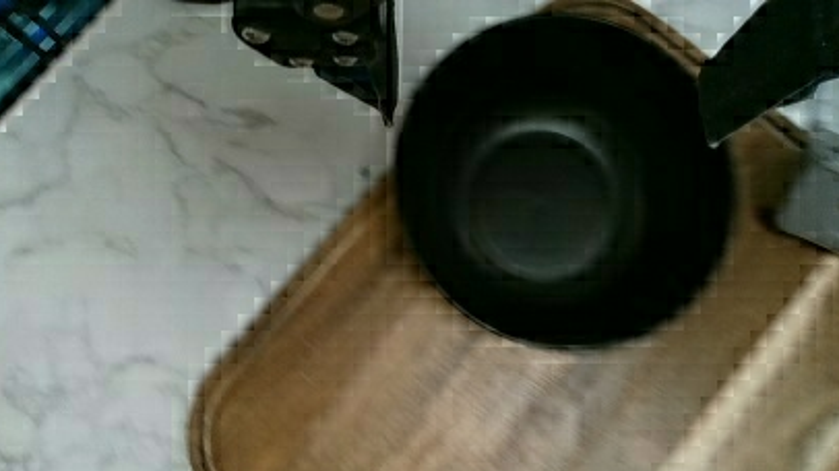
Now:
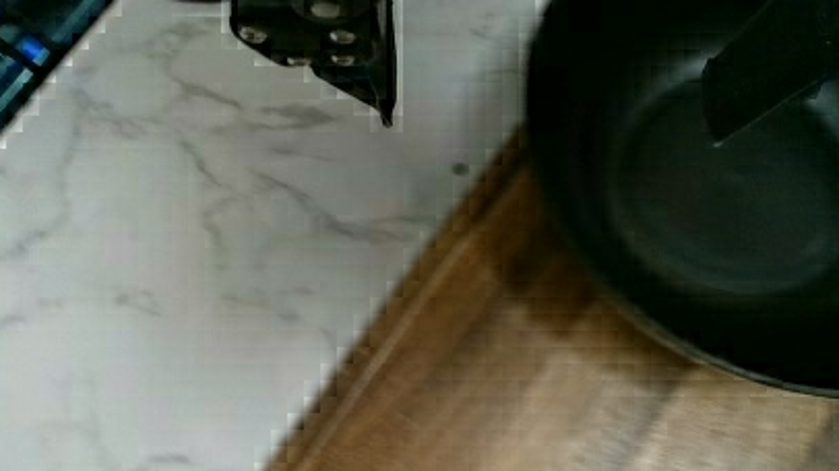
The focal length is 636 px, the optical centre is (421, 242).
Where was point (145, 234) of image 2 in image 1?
[128, 196]
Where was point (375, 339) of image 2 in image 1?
[291, 289]
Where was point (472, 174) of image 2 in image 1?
[373, 176]
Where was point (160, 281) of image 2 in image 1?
[138, 233]
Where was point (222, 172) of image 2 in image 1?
[188, 155]
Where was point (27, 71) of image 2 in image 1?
[35, 54]
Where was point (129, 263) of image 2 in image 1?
[115, 217]
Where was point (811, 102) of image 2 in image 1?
[602, 153]
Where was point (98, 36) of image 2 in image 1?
[95, 34]
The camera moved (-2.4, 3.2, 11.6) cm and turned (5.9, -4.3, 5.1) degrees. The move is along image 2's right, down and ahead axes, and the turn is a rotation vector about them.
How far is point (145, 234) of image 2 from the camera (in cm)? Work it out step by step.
Same point in image 1: (128, 196)
Lens distortion: small
Without the rotation = (128, 196) rotated by (-5.9, 4.3, -5.1) degrees = (184, 285)
Disparity in y = 285 - 234 = 51 px
Pixels from centre = 285 - 242 = 43 px
Depth = (focal length * move down - pixels from centre * move ahead) / disparity = (636 * 3.2 - 43 * 11.6) / 51 = (2035.2 - 498.8) / 51 = 1536.4 / 51 = 30.1 cm
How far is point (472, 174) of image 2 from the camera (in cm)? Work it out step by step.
Same point in image 1: (373, 176)
Lens distortion: small
Without the rotation = (373, 176) rotated by (-5.9, 4.3, -5.1) degrees = (418, 244)
Disparity in y = 244 - 174 = 70 px
Pixels from centre = 244 - 242 = 2 px
Depth = (focal length * move down - pixels from centre * move ahead) / disparity = (636 * 3.2 - 2 * 11.6) / 70 = (2035.2 - 23.2) / 70 = 2012 / 70 = 28.7 cm
